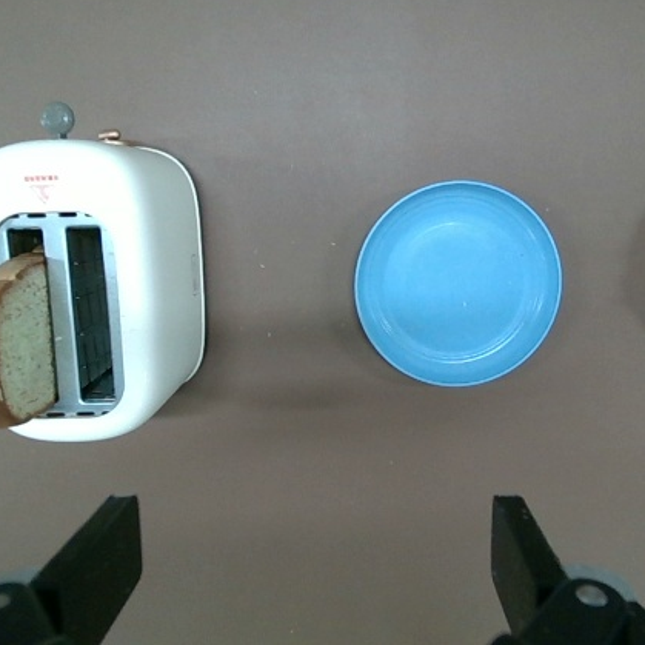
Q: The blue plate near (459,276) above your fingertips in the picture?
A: yes
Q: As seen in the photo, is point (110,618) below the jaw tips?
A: yes
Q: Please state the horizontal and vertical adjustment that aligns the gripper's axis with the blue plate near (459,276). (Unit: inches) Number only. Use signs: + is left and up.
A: -4.4, 1.2
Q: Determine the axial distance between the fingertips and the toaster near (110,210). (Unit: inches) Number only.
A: 10.3
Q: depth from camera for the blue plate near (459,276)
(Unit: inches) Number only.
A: 23.0
